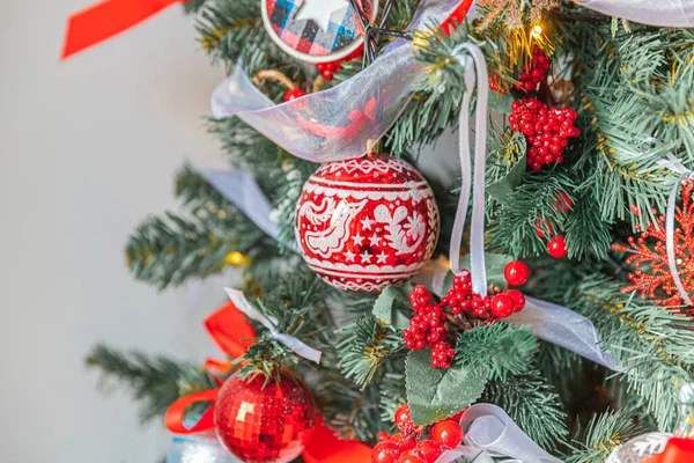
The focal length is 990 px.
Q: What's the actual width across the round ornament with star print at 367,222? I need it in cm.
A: I'd put it at 8.2 cm.
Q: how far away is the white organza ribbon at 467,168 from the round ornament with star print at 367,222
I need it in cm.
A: My estimate is 7.0 cm.
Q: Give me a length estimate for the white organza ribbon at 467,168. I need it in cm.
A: That's around 12.9 cm.
